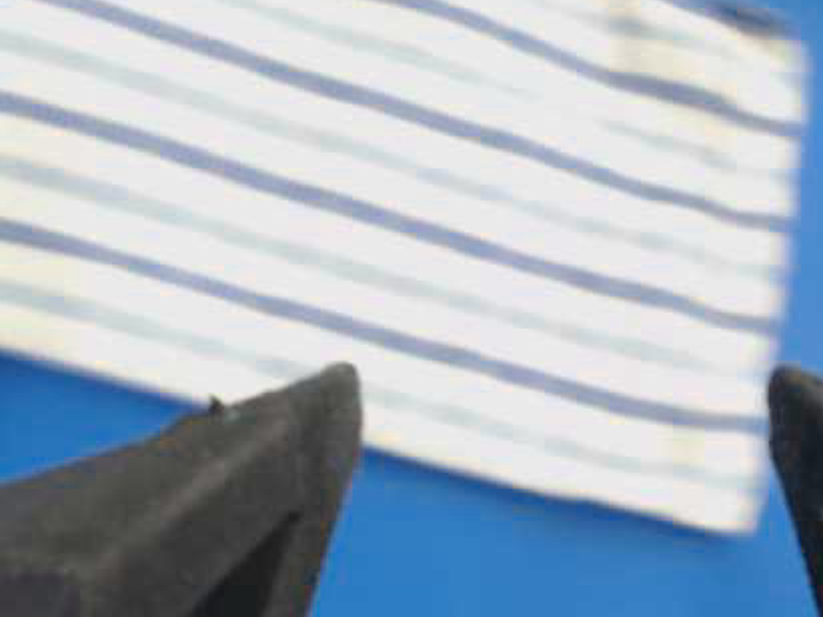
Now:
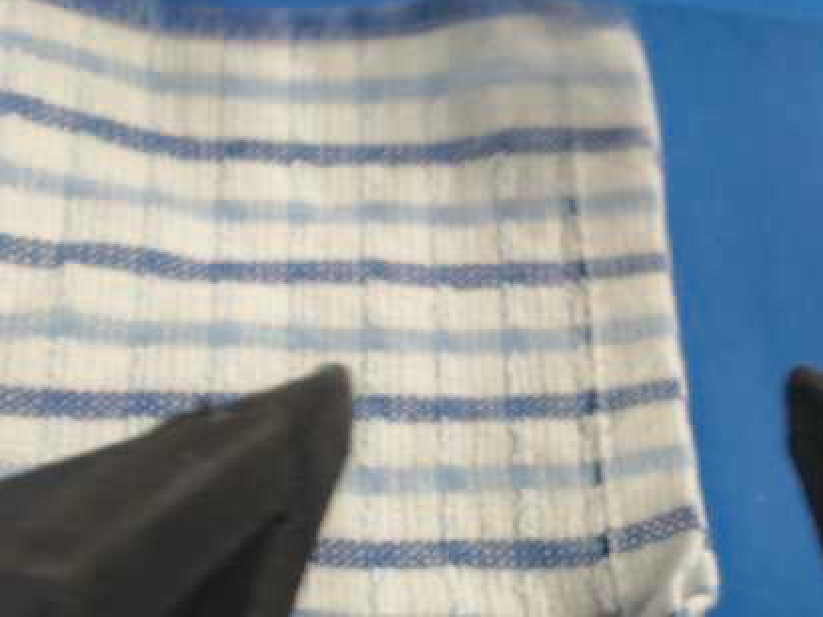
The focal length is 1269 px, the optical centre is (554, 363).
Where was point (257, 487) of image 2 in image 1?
on the gripper
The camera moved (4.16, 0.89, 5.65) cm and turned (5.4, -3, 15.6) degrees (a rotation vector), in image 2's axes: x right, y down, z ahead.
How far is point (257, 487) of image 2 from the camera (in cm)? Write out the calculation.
Match in image 1: it moves with the camera, so can't triangulate
Estimated depth ≈ 13.1 cm
